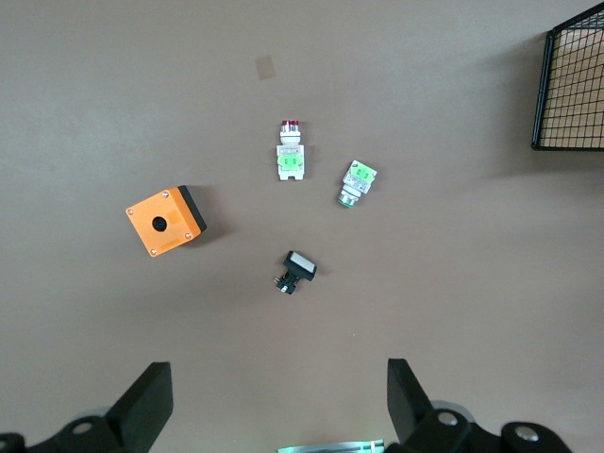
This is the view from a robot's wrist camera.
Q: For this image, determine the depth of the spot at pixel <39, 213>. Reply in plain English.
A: The camera is 0.579 m from the spot at pixel <39, 213>.
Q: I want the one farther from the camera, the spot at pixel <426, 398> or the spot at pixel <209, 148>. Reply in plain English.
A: The spot at pixel <209, 148> is more distant.
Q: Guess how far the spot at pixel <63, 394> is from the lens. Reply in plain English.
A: 0.658 m, roughly.
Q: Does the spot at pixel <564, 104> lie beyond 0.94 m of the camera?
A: No.
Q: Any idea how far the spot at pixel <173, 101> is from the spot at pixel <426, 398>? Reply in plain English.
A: Straight line: 0.530 m.
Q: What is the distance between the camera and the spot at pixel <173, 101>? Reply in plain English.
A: It's about 0.529 m away.
